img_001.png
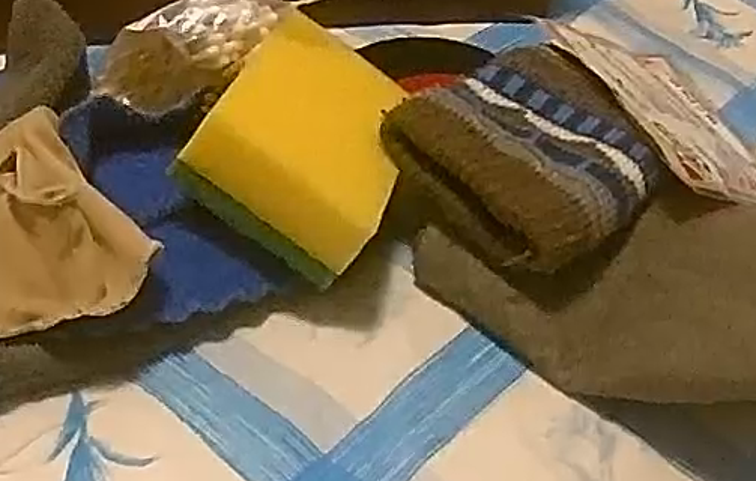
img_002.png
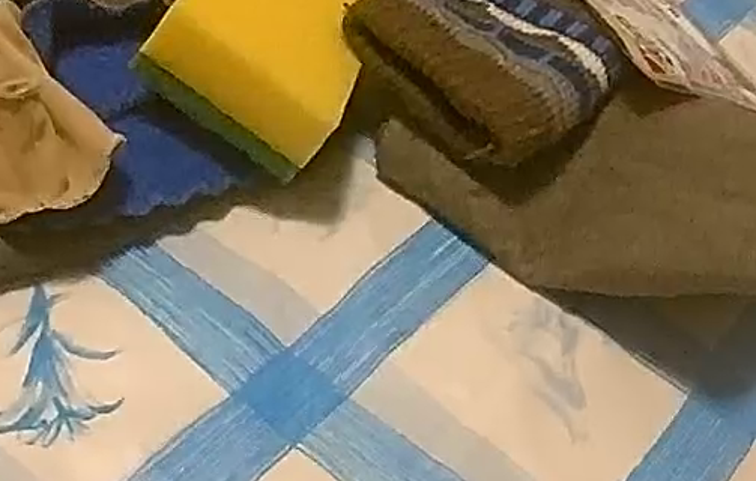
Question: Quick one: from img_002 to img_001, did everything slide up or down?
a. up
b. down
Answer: b

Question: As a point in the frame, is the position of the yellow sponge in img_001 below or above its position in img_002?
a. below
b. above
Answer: a

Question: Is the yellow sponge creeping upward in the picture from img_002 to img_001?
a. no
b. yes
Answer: a

